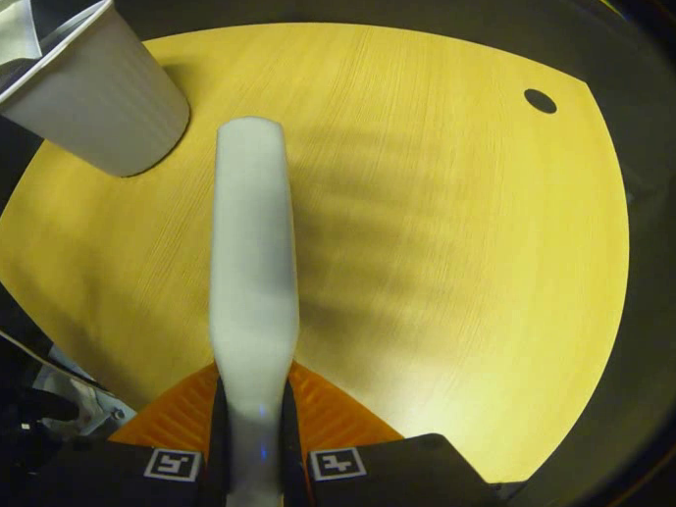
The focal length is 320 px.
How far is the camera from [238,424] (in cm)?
9.0

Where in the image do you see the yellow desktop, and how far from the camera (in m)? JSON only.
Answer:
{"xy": [422, 210], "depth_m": 0.271}

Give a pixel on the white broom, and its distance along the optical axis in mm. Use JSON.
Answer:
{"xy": [252, 269], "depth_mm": 98}

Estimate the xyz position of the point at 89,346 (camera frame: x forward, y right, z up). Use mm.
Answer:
(252, -264, -124)

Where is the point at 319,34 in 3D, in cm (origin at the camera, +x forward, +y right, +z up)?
(33.5, 0.2, 33.7)

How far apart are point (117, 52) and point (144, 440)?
0.289 m

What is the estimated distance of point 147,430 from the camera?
0.070 m

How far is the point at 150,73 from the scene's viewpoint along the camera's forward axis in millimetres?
206

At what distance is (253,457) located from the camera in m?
0.086

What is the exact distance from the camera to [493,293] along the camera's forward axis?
0.816 ft

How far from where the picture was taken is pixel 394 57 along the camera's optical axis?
1.038ft

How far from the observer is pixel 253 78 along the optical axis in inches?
12.57

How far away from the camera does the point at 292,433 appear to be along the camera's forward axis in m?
0.084

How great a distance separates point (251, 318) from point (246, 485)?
73mm

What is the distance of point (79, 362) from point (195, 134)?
1.098 ft

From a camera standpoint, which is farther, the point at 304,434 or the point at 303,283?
the point at 303,283

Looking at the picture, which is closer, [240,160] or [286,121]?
[240,160]

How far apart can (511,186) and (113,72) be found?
0.371 metres

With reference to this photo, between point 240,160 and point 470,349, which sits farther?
point 470,349
